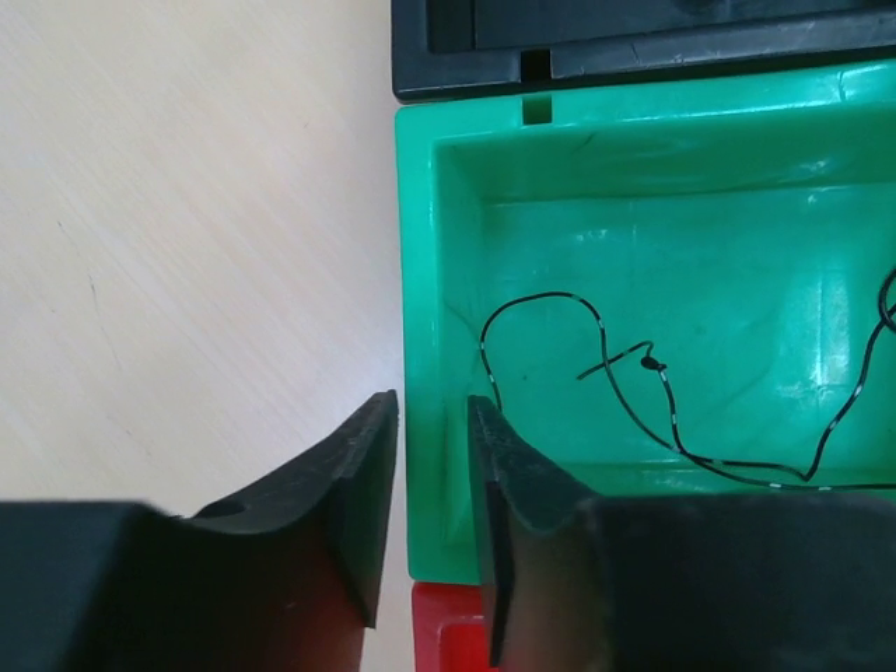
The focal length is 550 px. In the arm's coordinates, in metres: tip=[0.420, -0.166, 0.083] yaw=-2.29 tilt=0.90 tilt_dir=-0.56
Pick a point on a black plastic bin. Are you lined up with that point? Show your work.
Black plastic bin: at (633, 42)
Going straight down, the gripper lands at: (430, 403)
Offset right in the picture ≈ 0.053 m
Offset up in the picture ≈ 0.089 m
Picture right, in the arm's axes = (cos(yaw), sin(yaw)) = (cos(-2.29), sin(-2.29)) = (-0.659, -0.752)
Picture up, in the arm's axes = (-sin(yaw), cos(yaw)) = (0.752, -0.659)
Move = offset right × picture right + offset up × picture up = 0.053 × (-0.659, -0.752) + 0.089 × (0.752, -0.659) = (0.032, -0.099) m
Goal = tip + move = (0.420, -0.166) + (0.032, -0.099) = (0.452, -0.265) m
Distance to move = √(0.032² + (-0.099)²) = 0.104 m
Lined up (within 0.02 m)? 0.104 ≥ 0.02, so no
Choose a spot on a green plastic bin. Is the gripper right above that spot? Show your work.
Green plastic bin: at (717, 210)
Going straight down, the gripper lands at: (430, 403)
Offset right in the picture ≈ 0.088 m
Offset up in the picture ≈ 0.061 m
Picture right, in the arm's axes = (cos(yaw), sin(yaw)) = (cos(-2.29), sin(-2.29)) = (-0.659, -0.752)
Picture up, in the arm's axes = (-sin(yaw), cos(yaw)) = (0.752, -0.659)
Move = offset right × picture right + offset up × picture up = 0.088 × (-0.659, -0.752) + 0.061 × (0.752, -0.659) = (-0.012, -0.106) m
Goal = tip + move = (0.420, -0.166) + (-0.012, -0.106) = (0.408, -0.272) m
Distance to move = √((-0.012)² + (-0.106)²) = 0.107 m
Lined up (within 0.02 m)? 0.107 ≥ 0.02, so no
